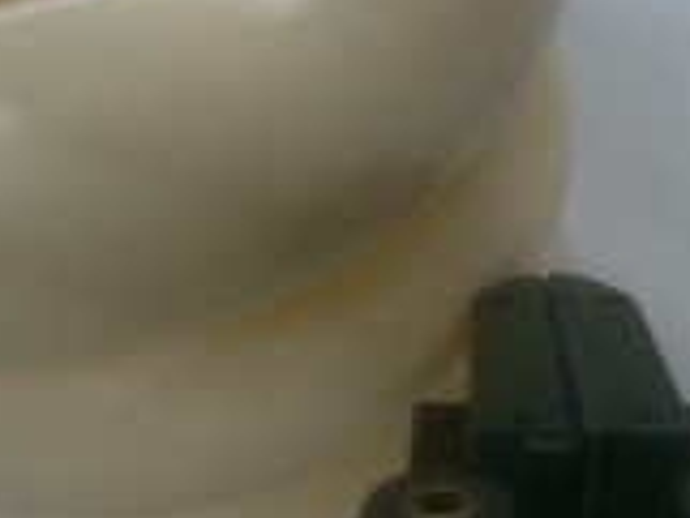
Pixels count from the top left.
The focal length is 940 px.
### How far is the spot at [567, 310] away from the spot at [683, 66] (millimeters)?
Estimated: 114 millimeters.

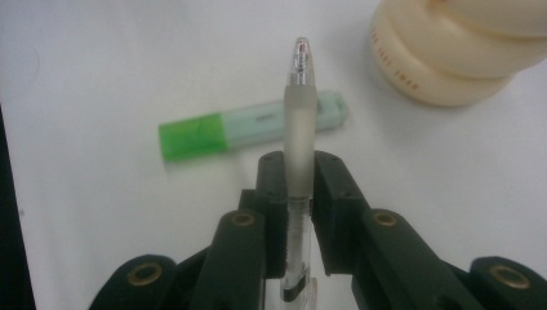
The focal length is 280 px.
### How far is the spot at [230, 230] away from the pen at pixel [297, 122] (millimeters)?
Estimated: 36 millimeters.

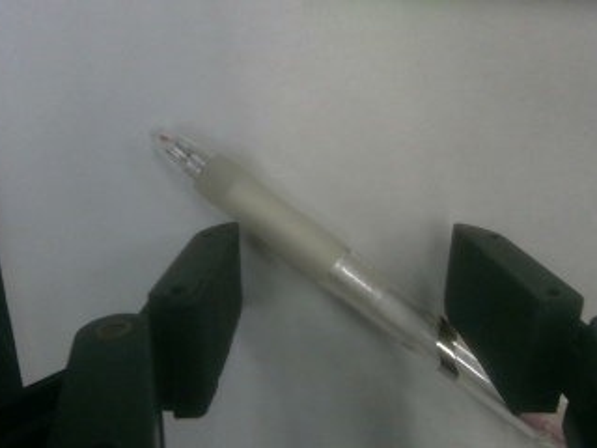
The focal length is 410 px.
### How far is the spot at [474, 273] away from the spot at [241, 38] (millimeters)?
Estimated: 79 millimeters.

